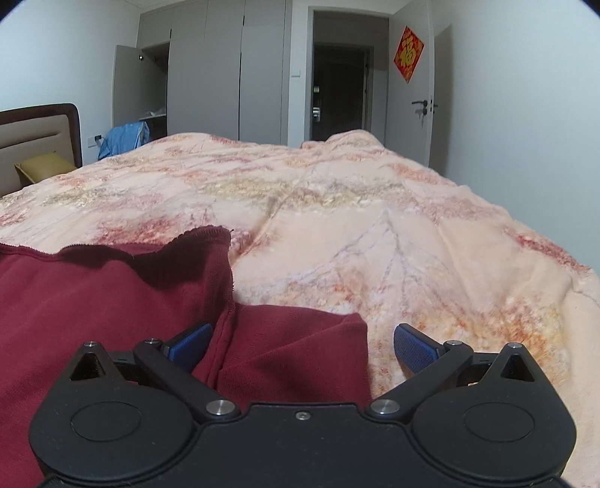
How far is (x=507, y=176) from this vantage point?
4.618 feet

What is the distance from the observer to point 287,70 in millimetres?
2325

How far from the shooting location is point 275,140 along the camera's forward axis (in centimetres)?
264.9

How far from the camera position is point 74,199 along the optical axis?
45.9 cm

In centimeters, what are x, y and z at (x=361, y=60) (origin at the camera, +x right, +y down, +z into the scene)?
(91.4, -309.6, 352.7)

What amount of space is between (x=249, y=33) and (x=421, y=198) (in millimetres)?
2888

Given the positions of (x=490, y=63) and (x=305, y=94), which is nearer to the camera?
(x=490, y=63)

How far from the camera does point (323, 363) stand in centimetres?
10.5

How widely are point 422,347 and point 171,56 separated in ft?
11.131

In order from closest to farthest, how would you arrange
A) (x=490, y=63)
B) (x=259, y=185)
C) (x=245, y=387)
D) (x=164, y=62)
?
(x=245, y=387) < (x=259, y=185) < (x=490, y=63) < (x=164, y=62)

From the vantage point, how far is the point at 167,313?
139 mm

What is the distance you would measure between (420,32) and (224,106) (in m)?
1.986

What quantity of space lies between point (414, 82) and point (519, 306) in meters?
2.387

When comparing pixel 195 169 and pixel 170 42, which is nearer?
pixel 195 169

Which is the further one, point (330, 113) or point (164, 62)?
point (330, 113)

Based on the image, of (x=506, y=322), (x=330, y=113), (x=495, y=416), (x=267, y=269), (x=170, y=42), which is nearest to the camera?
(x=495, y=416)

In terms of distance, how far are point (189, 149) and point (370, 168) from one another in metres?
1.114

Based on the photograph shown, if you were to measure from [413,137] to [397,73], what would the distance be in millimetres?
742

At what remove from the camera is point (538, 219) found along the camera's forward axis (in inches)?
45.68

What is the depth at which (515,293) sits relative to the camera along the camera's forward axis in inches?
7.07

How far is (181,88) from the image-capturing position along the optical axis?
237.1 centimetres

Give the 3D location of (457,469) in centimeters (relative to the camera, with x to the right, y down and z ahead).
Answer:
(2.9, 4.0, 3.6)

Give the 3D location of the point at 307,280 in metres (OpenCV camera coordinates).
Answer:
(0.003, 0.016, 0.205)
